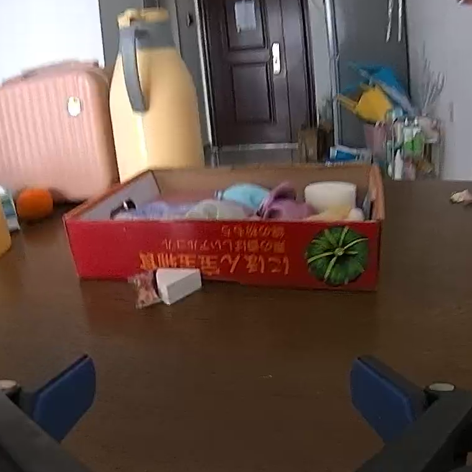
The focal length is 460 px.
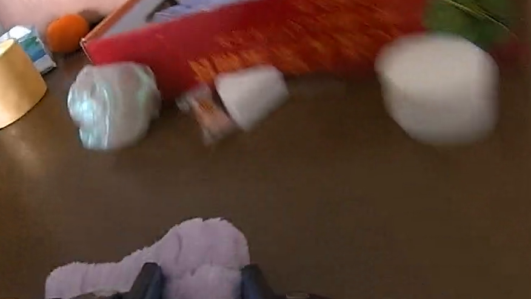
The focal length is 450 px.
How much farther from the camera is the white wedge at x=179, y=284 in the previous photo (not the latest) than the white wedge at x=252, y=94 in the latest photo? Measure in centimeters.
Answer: 14.6 cm.
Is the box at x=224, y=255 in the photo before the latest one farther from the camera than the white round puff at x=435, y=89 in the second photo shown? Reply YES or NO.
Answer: YES.
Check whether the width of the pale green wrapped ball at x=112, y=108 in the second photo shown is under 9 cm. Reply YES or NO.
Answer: YES.
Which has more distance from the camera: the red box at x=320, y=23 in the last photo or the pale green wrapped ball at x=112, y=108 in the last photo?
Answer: The pale green wrapped ball.
